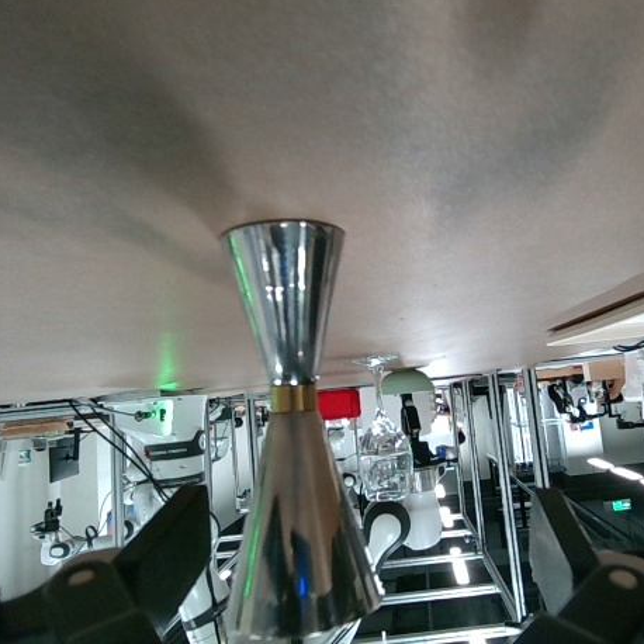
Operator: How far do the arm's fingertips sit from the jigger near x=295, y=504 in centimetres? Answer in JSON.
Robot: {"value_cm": 2.5}
